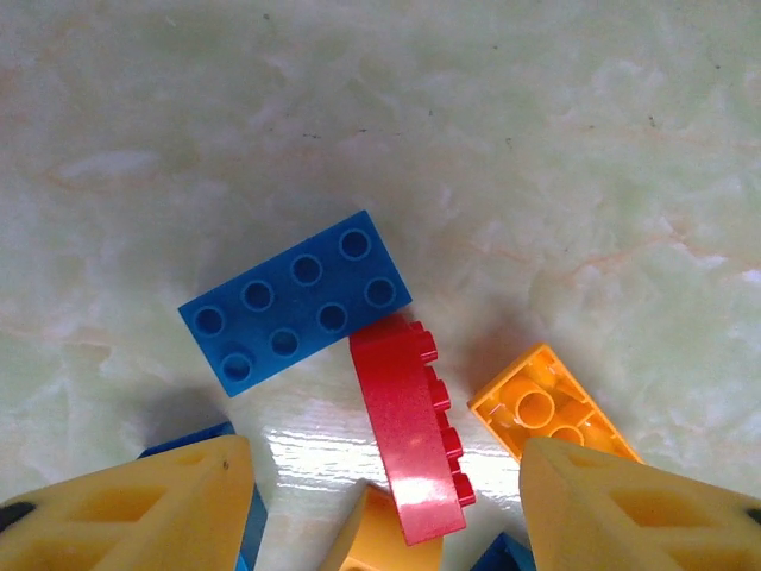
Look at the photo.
Treating the image as a 2D array with row 0 at the bottom, is the blue block at pixel (337, 282) in a lower-numbered row than the big blue brick at pixel (255, 540)?
no
Suppose the robot wants the big blue brick at pixel (255, 540) to leave its view as fast as possible. Should it rotate the camera left or right?
right
If fog creeps into the image from the bottom edge, which of the blue block at pixel (337, 282) or the big blue brick at pixel (255, 540) is swallowed first?
the big blue brick
